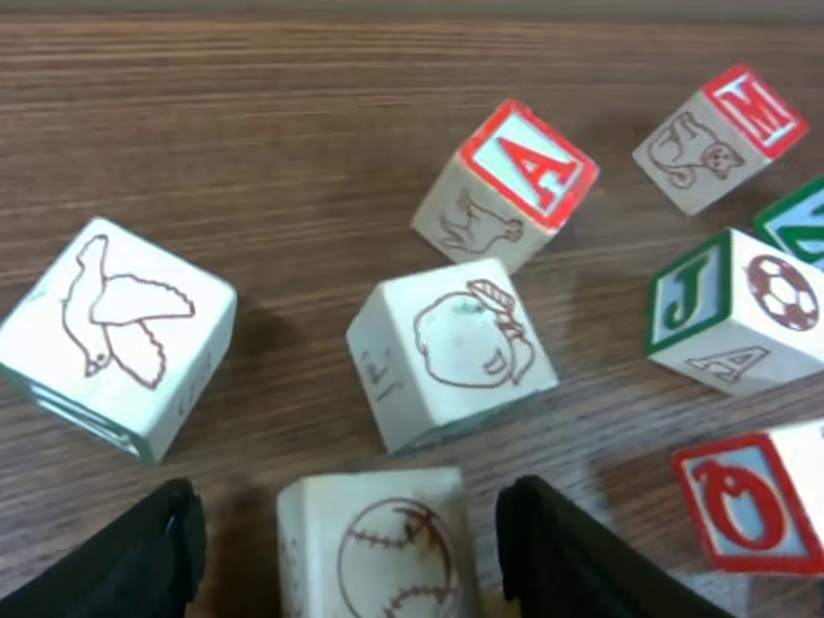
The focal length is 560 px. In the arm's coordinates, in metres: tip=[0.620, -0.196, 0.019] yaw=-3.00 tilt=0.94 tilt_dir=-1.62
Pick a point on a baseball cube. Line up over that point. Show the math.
Baseball cube: at (375, 548)
Where the gripper would land: (352, 507)
Error right in the picture ≈ 0.003 m
Error up in the picture ≈ -0.007 m
Picture right, in the arm's axes = (cos(yaw), sin(yaw)) = (cos(-3.00), sin(-3.00)) = (-0.990, -0.141)
Picture up, in the arm's axes = (-sin(yaw), cos(yaw)) = (0.141, -0.990)
Move = error right × picture right + error up × picture up = 0.003 × (-0.990, -0.141) + (-0.007) × (0.141, -0.990) = (-0.004, 0.007) m
Goal = tip + move = (0.620, -0.196) + (-0.004, 0.007) = (0.616, -0.189) m
Distance to move = √((-0.004)² + 0.007²) = 0.008 m
Lined up before the move (within 0.02 m)? 0.008 < 0.02, so yes
